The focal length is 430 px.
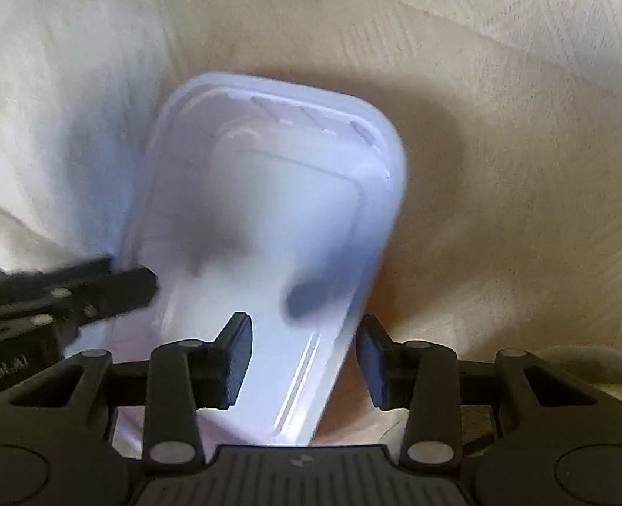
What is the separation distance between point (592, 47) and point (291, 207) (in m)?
0.174

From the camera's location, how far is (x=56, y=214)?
8.74 inches

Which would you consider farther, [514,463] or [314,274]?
[314,274]

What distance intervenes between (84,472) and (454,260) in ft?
0.569

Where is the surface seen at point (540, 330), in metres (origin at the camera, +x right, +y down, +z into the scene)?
(0.107, 0.038, 0.182)

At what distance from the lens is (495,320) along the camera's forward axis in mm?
187

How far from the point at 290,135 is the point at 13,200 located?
20.1cm

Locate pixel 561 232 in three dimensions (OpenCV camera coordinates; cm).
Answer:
(11.8, -0.7, 18.1)

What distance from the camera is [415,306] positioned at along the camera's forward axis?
194mm

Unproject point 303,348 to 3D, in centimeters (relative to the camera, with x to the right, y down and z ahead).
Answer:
(-0.3, 3.5, 15.6)

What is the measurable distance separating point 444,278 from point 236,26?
6.08 inches

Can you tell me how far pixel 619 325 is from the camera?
17.3 centimetres

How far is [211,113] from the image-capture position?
15.8 centimetres

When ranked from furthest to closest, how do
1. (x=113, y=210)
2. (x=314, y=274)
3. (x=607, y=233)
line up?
(x=113, y=210)
(x=607, y=233)
(x=314, y=274)

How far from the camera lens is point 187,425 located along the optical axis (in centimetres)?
6.5

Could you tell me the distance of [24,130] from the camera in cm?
21.8

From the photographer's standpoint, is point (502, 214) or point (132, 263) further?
point (502, 214)

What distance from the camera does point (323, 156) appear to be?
15.3cm

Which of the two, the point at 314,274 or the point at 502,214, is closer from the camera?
the point at 314,274

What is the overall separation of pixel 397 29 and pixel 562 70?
0.288 ft

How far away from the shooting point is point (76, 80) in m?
0.201

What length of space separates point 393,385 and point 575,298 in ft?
0.437

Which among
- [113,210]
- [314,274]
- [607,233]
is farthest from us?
[113,210]
